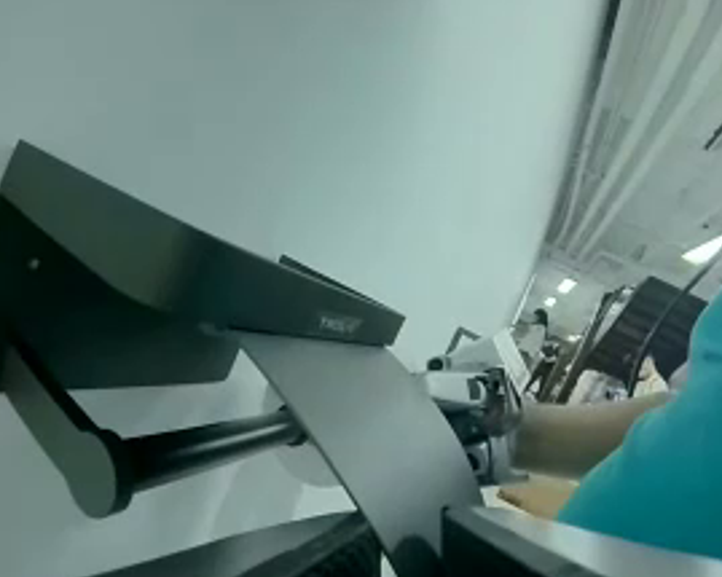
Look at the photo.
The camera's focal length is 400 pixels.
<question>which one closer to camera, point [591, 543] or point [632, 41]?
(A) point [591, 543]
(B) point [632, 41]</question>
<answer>A</answer>
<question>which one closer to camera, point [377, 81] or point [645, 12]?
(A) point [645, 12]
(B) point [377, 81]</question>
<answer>B</answer>
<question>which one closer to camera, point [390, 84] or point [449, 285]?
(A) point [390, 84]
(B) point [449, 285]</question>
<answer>A</answer>
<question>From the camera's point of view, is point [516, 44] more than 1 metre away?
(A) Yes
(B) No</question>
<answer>B</answer>
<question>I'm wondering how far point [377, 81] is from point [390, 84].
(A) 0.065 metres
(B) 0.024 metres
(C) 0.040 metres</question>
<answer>B</answer>
